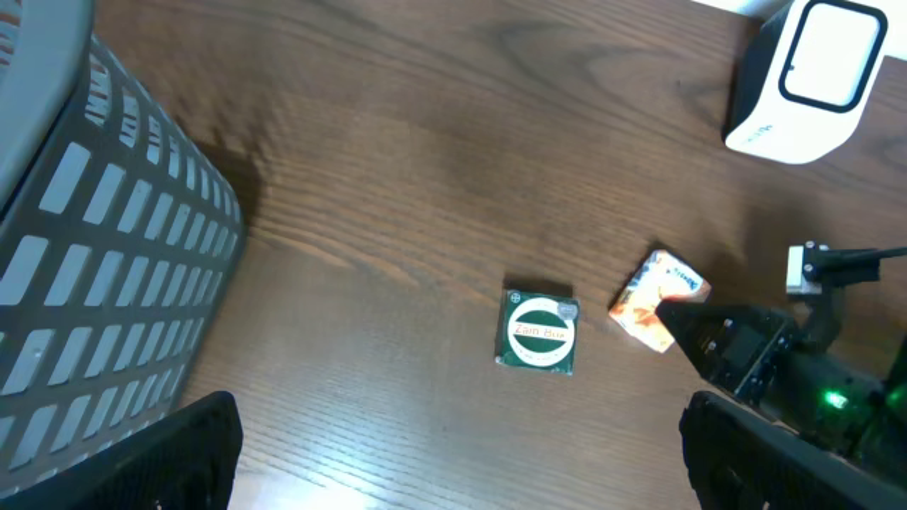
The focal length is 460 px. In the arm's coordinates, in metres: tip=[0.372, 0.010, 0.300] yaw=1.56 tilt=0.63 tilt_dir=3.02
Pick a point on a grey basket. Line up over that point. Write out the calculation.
Grey basket: at (124, 233)
Where the gripper would land: (423, 354)
Gap right in the image ≈ -0.144 m
Gap up in the image ≈ 0.061 m
Image right, in the arm's axes = (cos(yaw), sin(yaw)) = (cos(1.56), sin(1.56)) = (0.011, 1.000)
Image up, in the arm's axes = (-sin(yaw), cos(yaw)) = (-1.000, 0.011)
Move = gap right · image right + gap up · image up = -0.144 · (0.011, 1.000) + 0.061 · (-1.000, 0.011) = (-0.063, -0.143) m
New position = tip + move = (0.372, 0.010) + (-0.063, -0.143) = (0.309, -0.133) m
Length of the move = √((-0.063)² + (-0.143)²) = 0.156 m
Lined up before moving (within 0.02 m)? 0.156 ≥ 0.02, so no
